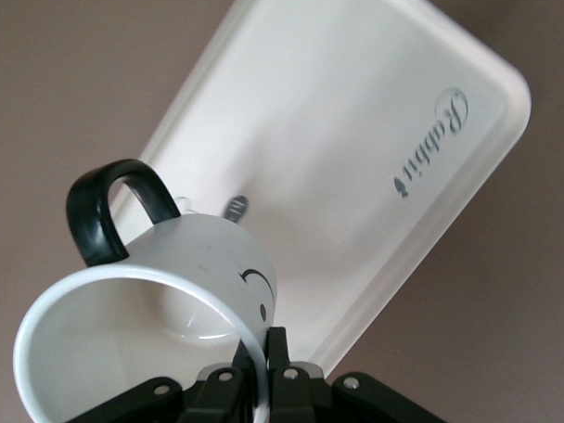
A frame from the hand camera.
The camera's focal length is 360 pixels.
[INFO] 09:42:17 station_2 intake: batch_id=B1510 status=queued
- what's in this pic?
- A white mug with a black handle at a black gripper's fingertips, with a white rectangular tray behind it on a brown surface.
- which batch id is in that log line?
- The batch ID is B1510.
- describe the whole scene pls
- A black two-fingered gripper comes in from the bottom edge, with its fingertips at the rim of a white mug that has a black handle and dark curved markings on its side. Behind the mug, a white rectangular tray with rounded corners and a grey script logo sits at an angle. The background is a plain brown surface.
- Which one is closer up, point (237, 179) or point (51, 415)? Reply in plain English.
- Point (51, 415) is closest.
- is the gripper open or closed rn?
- It looks nearly closed, with the fingertips on either side of the mug's rim.
